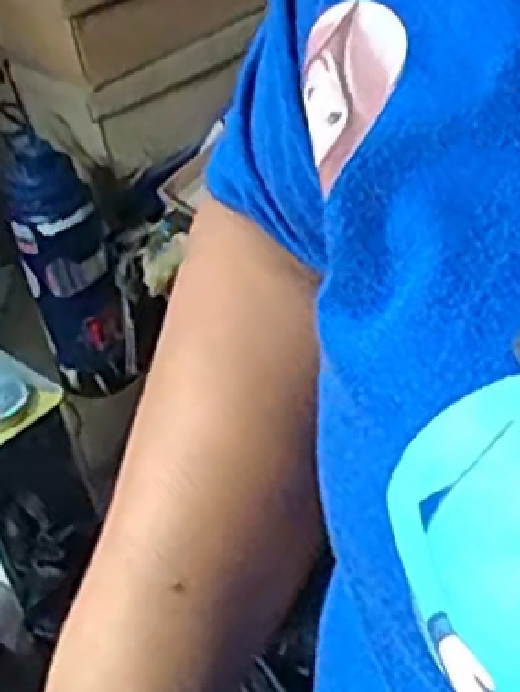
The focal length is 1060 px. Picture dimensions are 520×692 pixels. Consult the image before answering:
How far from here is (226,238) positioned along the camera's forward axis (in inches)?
14.11

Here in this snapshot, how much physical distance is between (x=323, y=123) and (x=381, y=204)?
0.025m

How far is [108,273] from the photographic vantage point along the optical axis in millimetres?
1122

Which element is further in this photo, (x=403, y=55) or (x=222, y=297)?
(x=222, y=297)

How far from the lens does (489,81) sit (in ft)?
0.628

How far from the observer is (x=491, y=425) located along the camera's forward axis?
0.176 metres

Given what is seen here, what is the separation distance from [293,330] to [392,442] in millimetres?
162

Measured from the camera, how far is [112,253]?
44.08 inches

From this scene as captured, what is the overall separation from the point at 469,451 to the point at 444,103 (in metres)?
0.066

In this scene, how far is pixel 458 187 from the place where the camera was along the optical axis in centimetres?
19.3

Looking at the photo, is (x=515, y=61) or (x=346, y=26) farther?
(x=346, y=26)

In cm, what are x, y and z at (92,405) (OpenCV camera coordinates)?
(-18.8, 6.7, 120.3)

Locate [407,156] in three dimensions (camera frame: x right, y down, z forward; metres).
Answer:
(0.028, -0.036, 0.198)

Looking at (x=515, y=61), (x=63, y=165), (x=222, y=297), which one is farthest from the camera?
(x=63, y=165)

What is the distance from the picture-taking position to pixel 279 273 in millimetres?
356

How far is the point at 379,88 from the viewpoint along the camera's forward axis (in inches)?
8.20

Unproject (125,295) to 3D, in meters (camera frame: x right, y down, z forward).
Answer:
(-0.142, -0.054, 1.131)

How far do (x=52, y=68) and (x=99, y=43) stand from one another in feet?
0.471

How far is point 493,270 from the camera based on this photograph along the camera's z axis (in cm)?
18.6

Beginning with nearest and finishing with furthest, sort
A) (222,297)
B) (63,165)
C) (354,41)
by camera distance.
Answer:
(354,41)
(222,297)
(63,165)

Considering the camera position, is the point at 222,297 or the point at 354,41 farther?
the point at 222,297

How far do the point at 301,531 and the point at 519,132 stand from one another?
6.81 inches

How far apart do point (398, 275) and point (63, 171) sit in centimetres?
88.5
